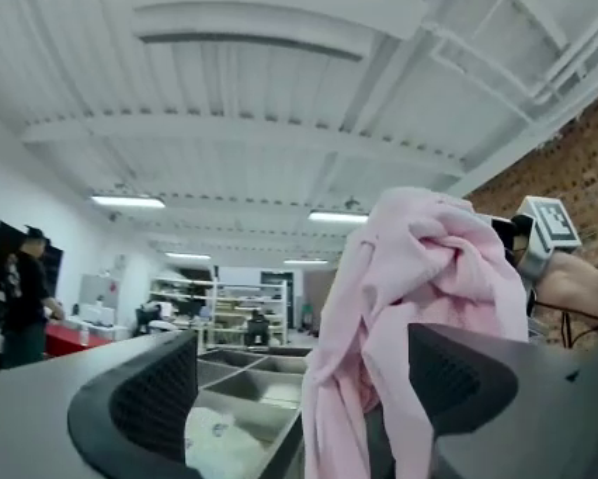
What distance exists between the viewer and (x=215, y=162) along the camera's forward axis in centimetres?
254.8

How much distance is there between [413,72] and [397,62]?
0.177 m

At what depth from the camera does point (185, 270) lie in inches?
182.58

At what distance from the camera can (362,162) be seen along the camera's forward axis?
2.519 meters

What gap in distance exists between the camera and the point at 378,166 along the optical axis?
2578 millimetres

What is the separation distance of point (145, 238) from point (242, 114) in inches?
151.38

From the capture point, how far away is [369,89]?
152.6 centimetres

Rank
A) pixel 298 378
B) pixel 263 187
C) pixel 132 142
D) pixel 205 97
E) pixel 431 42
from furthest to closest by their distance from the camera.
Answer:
pixel 263 187, pixel 132 142, pixel 205 97, pixel 431 42, pixel 298 378

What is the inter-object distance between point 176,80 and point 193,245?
3.508 metres

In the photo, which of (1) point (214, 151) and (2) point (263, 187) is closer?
(1) point (214, 151)

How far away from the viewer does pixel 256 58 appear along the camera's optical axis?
1.287 metres

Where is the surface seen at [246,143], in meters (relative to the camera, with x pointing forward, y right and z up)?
(2.250, -0.611, 1.082)

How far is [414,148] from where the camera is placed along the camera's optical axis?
7.149ft

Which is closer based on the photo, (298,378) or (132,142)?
(298,378)

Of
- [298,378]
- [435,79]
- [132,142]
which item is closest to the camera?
[298,378]

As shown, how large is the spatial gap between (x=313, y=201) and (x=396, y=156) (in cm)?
170.3

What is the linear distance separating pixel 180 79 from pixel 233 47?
1.886 ft

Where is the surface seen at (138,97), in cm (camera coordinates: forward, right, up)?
(149.9, -155.4, 131.1)

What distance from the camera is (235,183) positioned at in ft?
9.983

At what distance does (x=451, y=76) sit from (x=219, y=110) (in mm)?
2138

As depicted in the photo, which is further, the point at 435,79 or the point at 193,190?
the point at 193,190

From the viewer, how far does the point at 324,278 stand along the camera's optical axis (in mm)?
5080

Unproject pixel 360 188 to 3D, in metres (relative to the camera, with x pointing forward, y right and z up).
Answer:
(3.138, 0.945, 0.782)
